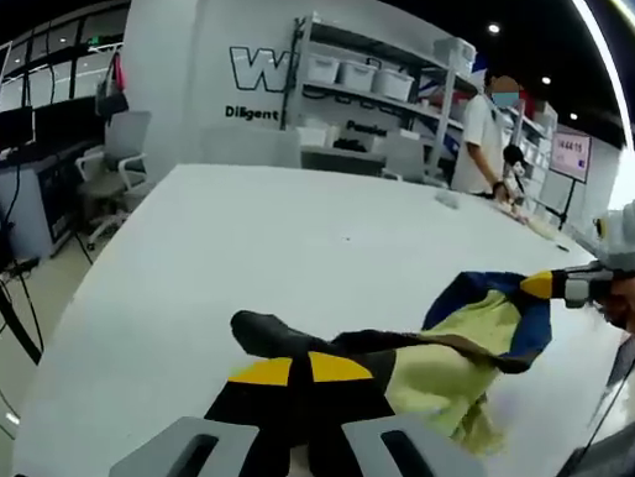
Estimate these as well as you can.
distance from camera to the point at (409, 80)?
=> From the lens, the point at (409, 80) is about 194.8 cm away.
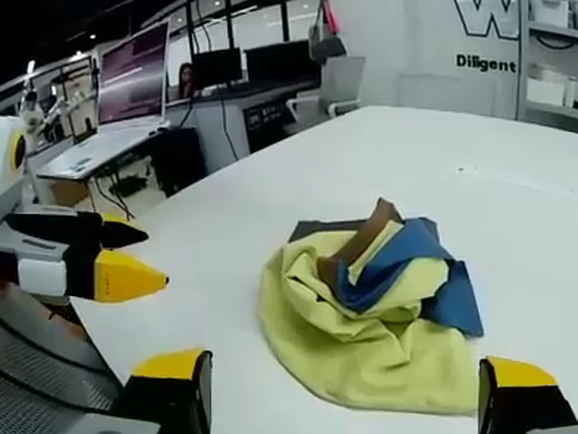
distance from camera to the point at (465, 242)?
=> From the lens, the point at (465, 242) is about 32.9 cm away.
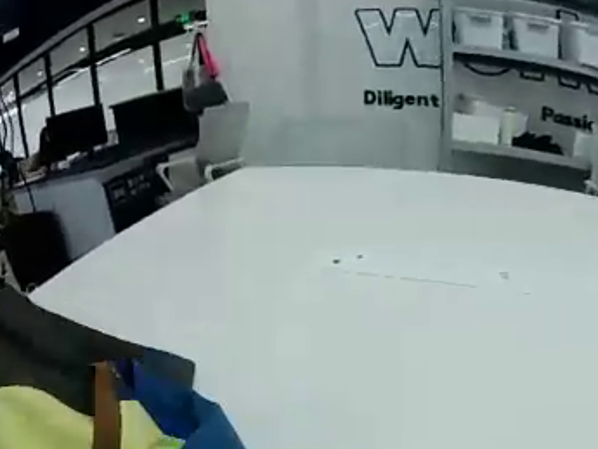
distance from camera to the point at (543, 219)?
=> From the lens, the point at (543, 219) is about 61.9 cm away.
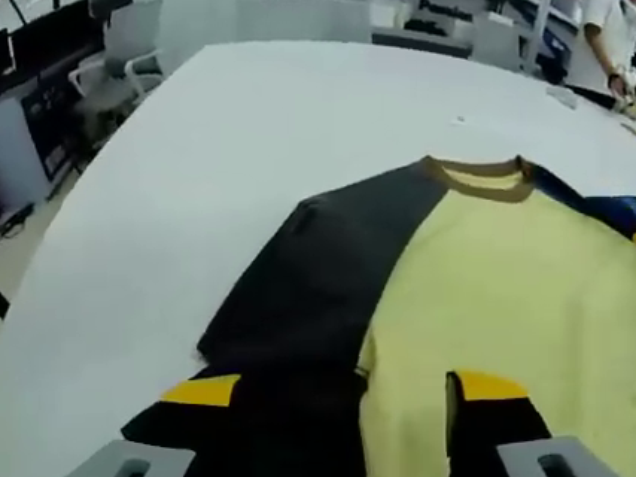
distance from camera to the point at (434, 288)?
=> From the lens, the point at (434, 288) is about 18.4 cm away.
